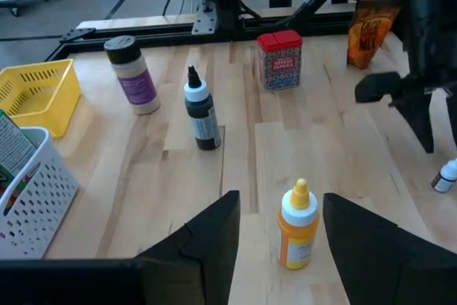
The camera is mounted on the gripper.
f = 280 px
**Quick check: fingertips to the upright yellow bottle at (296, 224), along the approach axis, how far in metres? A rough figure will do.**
0.08

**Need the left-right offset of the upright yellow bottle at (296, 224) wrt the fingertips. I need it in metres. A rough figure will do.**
0.02 right

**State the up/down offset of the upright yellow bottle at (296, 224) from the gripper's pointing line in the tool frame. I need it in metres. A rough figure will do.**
0.07 down

